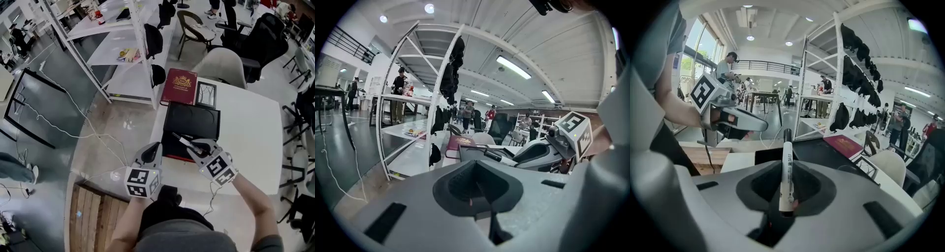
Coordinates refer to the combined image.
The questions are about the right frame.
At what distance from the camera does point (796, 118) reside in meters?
1.12

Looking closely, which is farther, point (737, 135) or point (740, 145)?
point (740, 145)

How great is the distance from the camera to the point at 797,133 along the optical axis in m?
1.20

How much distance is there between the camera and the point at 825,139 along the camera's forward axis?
1.081ft

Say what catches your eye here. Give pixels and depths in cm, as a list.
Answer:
- marker (786, 172): 10.1 cm

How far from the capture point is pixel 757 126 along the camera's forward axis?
0.16 metres

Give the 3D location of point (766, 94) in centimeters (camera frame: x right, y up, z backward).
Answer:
(-38.2, 56.7, -130.0)

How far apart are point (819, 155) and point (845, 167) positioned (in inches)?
3.14

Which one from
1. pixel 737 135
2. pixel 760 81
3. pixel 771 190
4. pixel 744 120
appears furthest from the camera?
pixel 760 81

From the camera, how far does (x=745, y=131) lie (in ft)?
0.60

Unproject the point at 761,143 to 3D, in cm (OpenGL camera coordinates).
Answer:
(-41.9, -30.9, -116.7)

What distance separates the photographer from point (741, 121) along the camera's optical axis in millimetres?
139

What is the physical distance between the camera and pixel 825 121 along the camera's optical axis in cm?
99.8

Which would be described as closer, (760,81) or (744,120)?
(744,120)

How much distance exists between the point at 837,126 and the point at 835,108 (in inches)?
5.60

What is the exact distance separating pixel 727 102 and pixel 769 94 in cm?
131.3

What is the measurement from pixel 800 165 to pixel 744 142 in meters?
1.27

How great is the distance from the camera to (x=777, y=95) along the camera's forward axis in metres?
1.41
